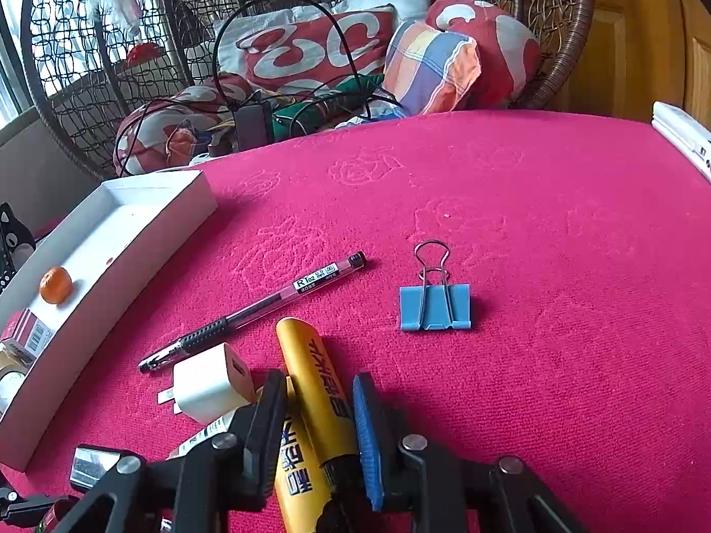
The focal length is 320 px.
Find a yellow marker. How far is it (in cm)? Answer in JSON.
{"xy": [323, 404], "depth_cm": 11.2}
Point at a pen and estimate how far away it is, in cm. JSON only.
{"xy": [207, 336], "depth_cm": 16.7}
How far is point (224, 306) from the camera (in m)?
0.189
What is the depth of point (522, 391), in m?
0.107
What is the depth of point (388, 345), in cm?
14.1
